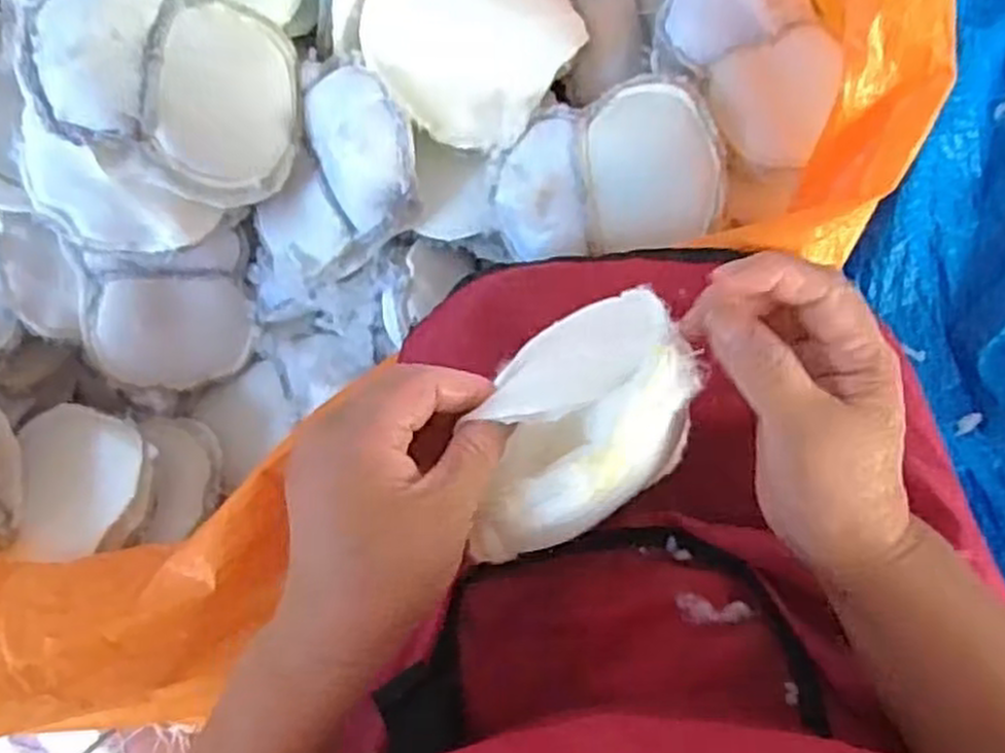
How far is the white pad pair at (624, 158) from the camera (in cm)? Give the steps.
Edges: (496, 178), (725, 178)
Actual size ≈ 17.5 cm
Size in pixels = 725 − 496 = 229 px
Focal length ≈ 820 px
Depth = focal length × actual size / size in pixels = 820 × 17.5 / 229 = 62.7 cm
